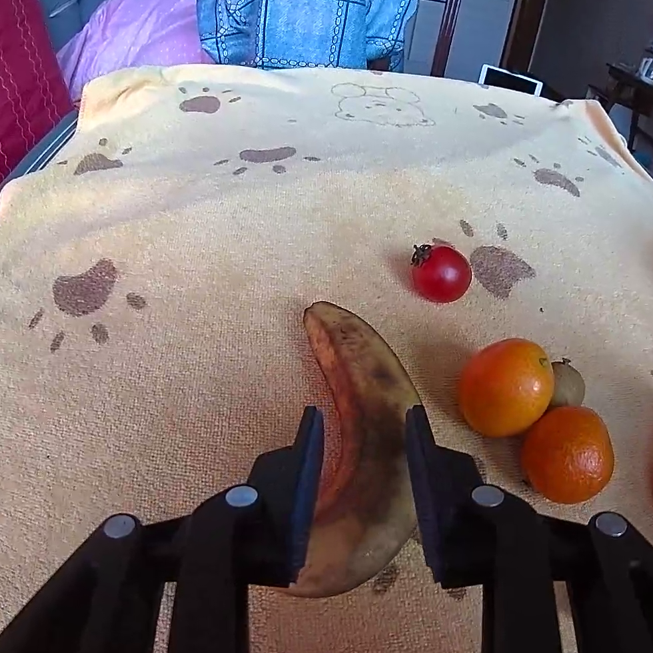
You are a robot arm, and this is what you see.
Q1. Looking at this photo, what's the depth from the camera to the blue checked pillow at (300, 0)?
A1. The camera is 47.9 centimeters from the blue checked pillow at (300, 0).

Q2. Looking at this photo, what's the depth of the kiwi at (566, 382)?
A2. The camera is 15.7 centimeters from the kiwi at (566, 382).

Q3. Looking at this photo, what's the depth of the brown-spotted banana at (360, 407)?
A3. The camera is 13.7 centimeters from the brown-spotted banana at (360, 407).

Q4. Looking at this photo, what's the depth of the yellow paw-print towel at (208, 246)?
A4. The camera is 20.6 centimeters from the yellow paw-print towel at (208, 246).

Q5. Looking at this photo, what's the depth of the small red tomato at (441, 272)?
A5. The camera is 19.5 centimeters from the small red tomato at (441, 272).

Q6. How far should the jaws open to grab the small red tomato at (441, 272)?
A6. 3.1 centimeters

